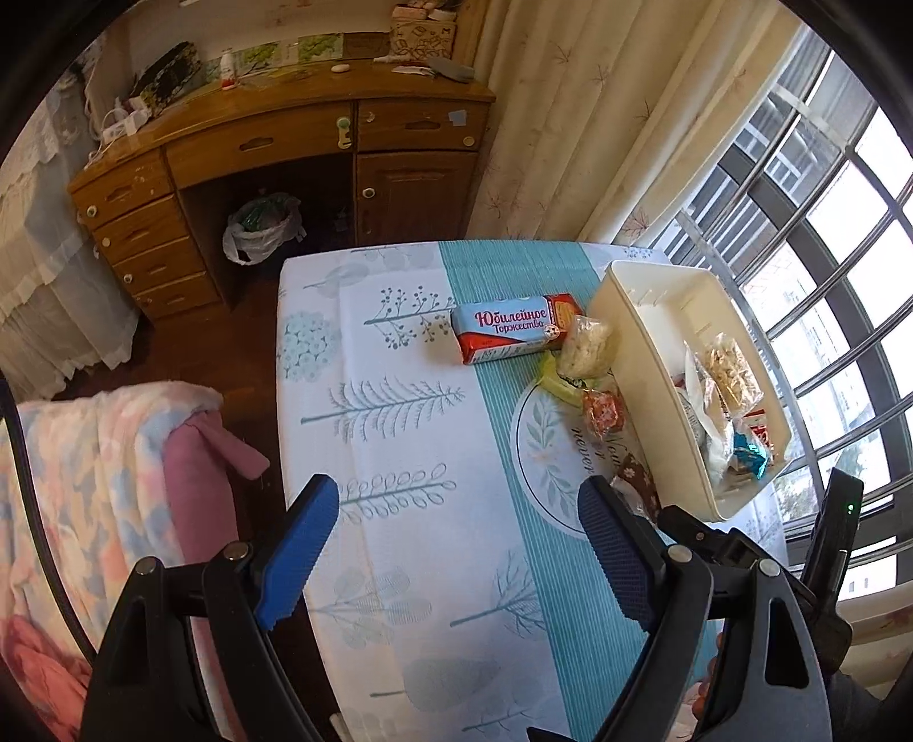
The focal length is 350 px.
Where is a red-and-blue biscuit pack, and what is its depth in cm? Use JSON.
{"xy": [502, 328], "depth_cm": 35.2}
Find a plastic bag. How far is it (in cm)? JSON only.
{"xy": [264, 222], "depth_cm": 99.3}
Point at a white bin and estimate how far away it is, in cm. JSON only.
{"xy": [661, 307], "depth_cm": 47.9}
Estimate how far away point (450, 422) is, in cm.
34.2
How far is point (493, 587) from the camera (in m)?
0.280
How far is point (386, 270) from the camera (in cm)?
41.1
